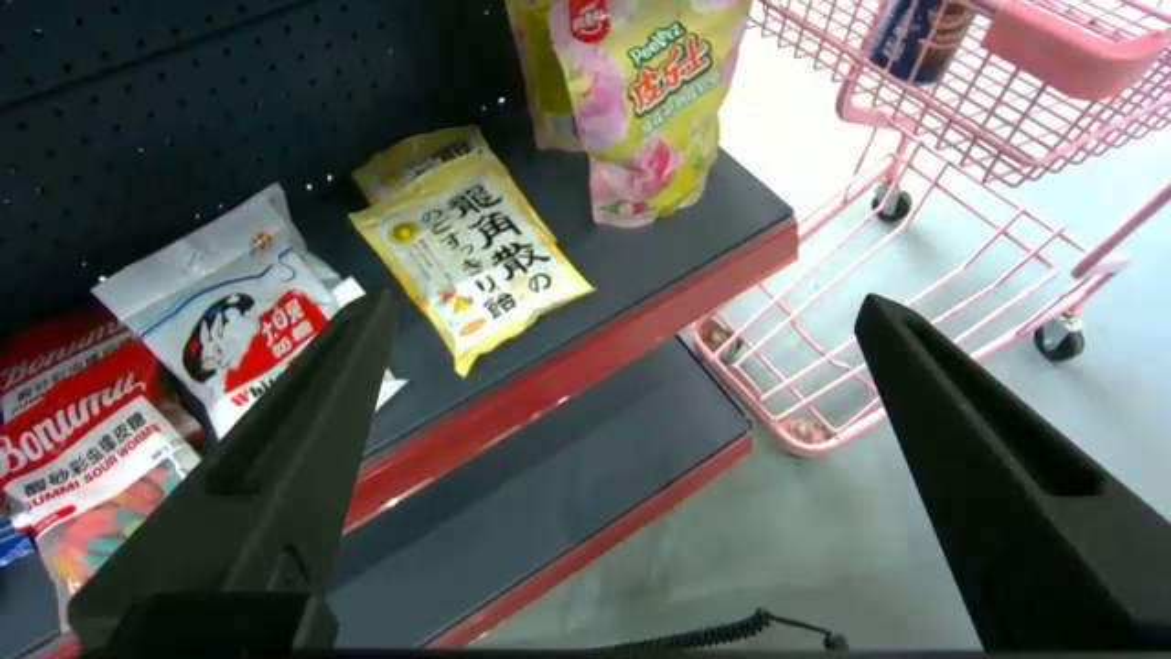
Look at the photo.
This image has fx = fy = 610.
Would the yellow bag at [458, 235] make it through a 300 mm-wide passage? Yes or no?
yes

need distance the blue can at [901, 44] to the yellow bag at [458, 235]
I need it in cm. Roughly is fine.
40 cm

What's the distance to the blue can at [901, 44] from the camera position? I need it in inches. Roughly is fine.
19 in

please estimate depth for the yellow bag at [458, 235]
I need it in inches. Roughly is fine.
20 in

